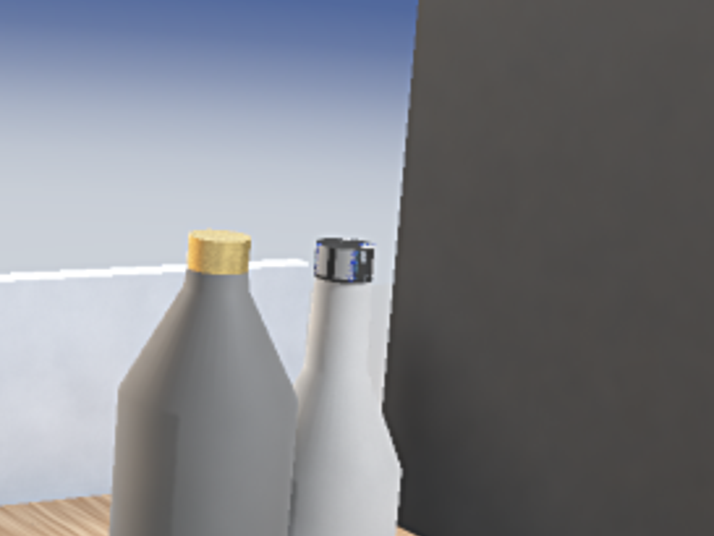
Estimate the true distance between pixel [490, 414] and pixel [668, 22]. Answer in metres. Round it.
roughly 0.3 m
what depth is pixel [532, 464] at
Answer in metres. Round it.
roughly 1.9 m
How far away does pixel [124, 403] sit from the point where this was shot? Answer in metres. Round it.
roughly 1.2 m
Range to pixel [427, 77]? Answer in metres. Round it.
roughly 1.9 m
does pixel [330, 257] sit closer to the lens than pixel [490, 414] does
yes
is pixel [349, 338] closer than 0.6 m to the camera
no
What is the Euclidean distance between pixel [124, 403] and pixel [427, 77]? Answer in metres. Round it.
roughly 0.7 m
